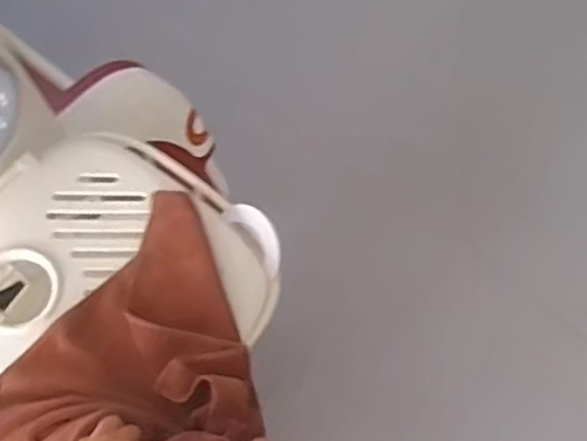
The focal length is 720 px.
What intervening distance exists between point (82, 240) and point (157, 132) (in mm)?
325

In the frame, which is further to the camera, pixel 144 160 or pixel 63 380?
pixel 144 160

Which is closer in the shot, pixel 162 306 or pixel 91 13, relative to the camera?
pixel 162 306

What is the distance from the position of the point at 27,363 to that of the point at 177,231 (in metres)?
0.197

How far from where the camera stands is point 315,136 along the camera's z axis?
1.901 meters

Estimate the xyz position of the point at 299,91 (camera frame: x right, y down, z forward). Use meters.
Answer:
(0.013, -0.328, 1.876)

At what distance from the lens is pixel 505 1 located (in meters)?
1.779

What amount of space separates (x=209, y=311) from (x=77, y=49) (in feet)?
3.955

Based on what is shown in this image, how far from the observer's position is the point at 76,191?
2.524 ft

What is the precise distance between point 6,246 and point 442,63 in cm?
136.2

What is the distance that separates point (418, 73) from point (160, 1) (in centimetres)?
65.9

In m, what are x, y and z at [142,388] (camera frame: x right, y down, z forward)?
(-0.143, 0.159, 0.669)

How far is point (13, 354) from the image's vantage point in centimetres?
71.3

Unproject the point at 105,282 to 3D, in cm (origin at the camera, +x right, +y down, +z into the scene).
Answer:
(-19.3, 6.3, 72.8)

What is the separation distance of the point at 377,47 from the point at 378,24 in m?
0.055

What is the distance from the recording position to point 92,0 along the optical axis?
1.621 metres

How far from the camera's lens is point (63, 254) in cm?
73.1

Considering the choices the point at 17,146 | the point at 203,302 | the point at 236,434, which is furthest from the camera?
the point at 17,146

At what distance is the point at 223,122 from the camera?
1.858 meters

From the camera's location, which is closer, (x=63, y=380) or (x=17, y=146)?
(x=63, y=380)

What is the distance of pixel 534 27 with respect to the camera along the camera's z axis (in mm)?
1775

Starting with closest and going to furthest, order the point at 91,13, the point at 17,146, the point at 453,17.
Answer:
the point at 17,146
the point at 91,13
the point at 453,17

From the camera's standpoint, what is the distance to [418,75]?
1.863 m
